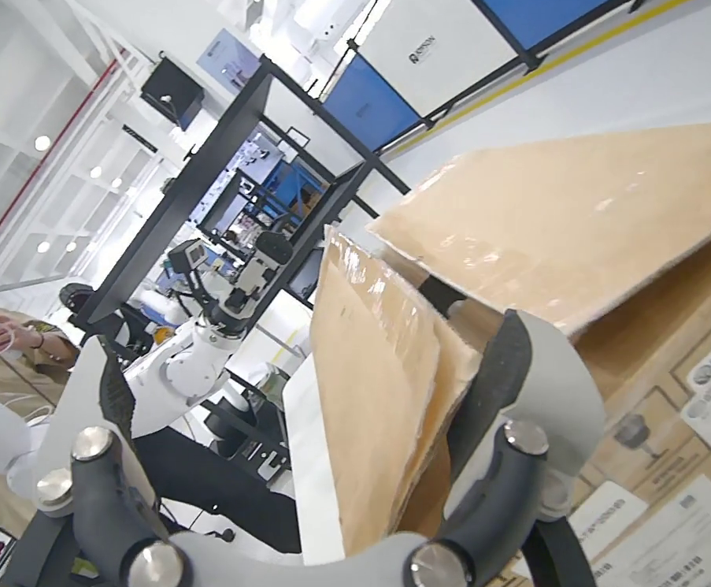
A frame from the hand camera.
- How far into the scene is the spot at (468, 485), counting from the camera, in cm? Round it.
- 8 cm, roughly.
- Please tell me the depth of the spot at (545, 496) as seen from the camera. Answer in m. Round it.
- Around 0.08 m.
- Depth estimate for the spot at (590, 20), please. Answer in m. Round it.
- Roughly 2.18 m.
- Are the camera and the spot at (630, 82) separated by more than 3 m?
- No.
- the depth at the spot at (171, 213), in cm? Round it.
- Depth: 94 cm.
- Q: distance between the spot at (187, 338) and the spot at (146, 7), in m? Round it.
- Around 4.13 m, point to point.
